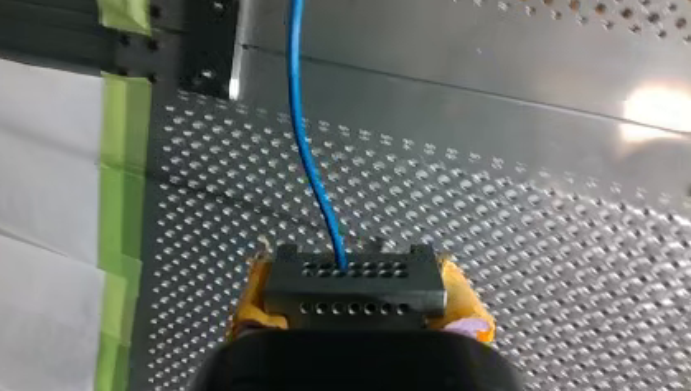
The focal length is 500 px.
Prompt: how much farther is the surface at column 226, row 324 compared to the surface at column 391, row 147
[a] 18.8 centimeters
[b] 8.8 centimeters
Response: b

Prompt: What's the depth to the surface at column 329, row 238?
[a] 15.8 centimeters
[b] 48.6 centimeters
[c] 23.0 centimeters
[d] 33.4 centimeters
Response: b

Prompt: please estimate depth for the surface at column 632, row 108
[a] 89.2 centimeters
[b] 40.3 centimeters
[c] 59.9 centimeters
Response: b

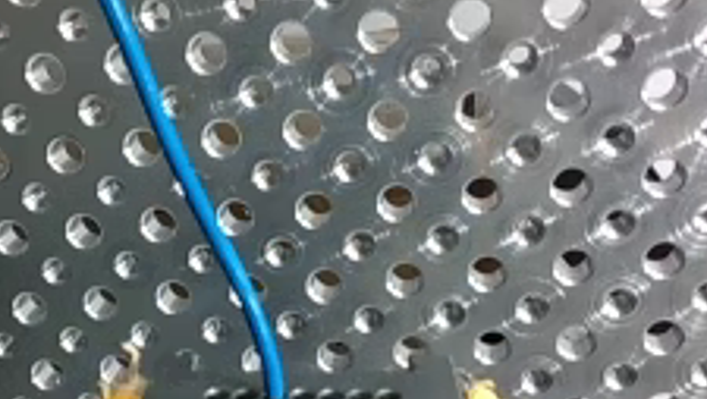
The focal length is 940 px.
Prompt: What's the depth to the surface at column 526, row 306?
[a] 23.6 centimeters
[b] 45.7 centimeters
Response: a

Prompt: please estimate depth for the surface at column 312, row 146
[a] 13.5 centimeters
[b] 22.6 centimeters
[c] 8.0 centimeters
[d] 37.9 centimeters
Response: b

